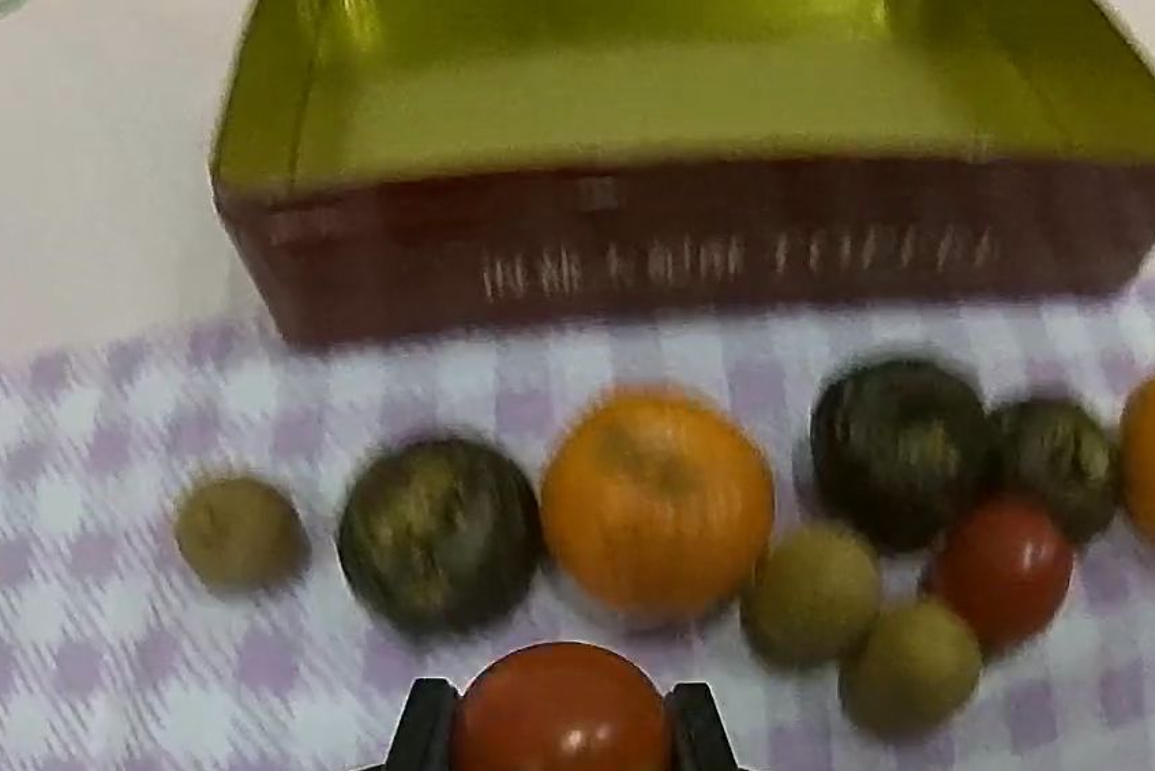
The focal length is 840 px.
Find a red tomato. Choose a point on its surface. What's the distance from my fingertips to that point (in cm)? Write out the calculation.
Where the fingertips would meet: pixel (554, 703), depth ≈ 13.1 cm
Red tomato: pixel (563, 743), depth ≈ 9.8 cm
Forward = object depth - fingertip depth = 9.8 - 13.1 = -3.3 cm
Right of the fingertips ≈ 0.1 cm
Down from the fingertips ≈ -0.4 cm
Straight-line distance = √(forward² + right² + down²) = √((-3.3)² + 0.1² + (-0.4)²) = 3.3 cm
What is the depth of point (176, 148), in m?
0.229
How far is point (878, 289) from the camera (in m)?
0.185
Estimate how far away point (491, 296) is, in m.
0.178
